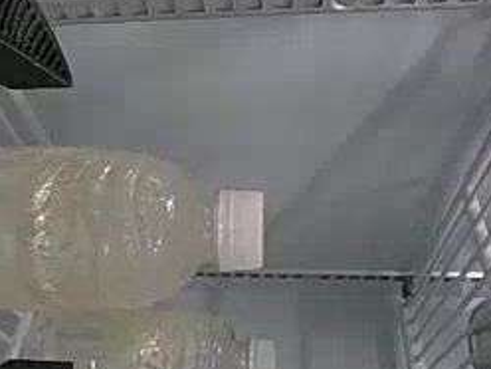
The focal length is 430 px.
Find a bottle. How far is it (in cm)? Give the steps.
Pixel: (30, 229)
Edge pixels: (70, 149), (70, 308)
Size in the image = 308 - 149 = 159 px
Real size ≈ 5.7 cm
Distance from the camera = focal length * real size / size in the image = 430 * 5.7 / 159 = 15.4 cm
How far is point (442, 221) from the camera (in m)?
0.329
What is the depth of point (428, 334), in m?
0.385
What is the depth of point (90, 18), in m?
0.219
